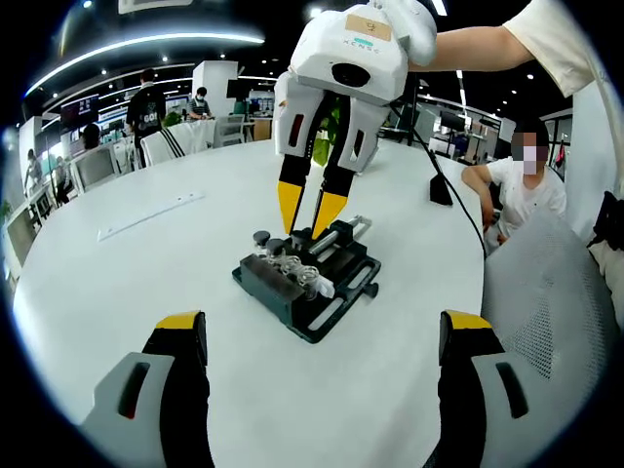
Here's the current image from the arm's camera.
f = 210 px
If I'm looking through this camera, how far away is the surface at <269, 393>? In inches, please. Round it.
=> 5 in.
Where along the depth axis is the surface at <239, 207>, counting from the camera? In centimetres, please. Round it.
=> 41 cm.
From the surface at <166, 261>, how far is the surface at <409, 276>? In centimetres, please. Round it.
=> 37 cm.
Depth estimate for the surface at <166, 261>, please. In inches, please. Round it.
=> 10 in.
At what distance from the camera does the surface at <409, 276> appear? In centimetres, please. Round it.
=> 27 cm.
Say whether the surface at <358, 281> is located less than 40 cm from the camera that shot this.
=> Yep.
